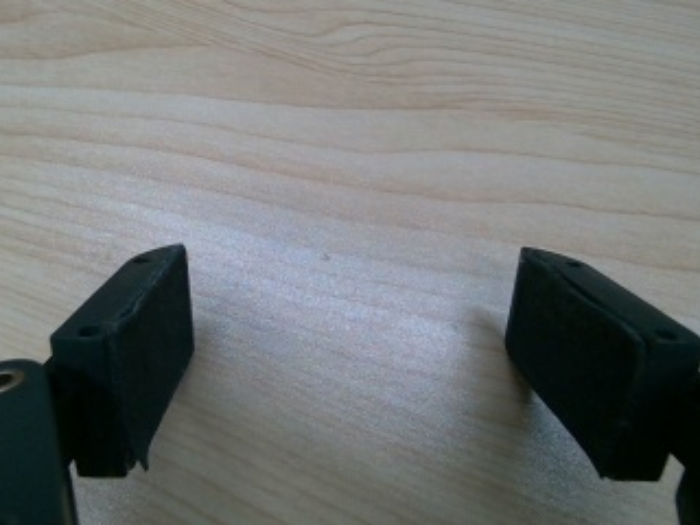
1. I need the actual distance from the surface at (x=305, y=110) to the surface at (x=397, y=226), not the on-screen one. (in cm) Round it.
5 centimetres
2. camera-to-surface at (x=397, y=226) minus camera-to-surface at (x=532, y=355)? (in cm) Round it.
3 centimetres
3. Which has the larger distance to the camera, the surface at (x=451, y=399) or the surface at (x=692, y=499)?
the surface at (x=451, y=399)
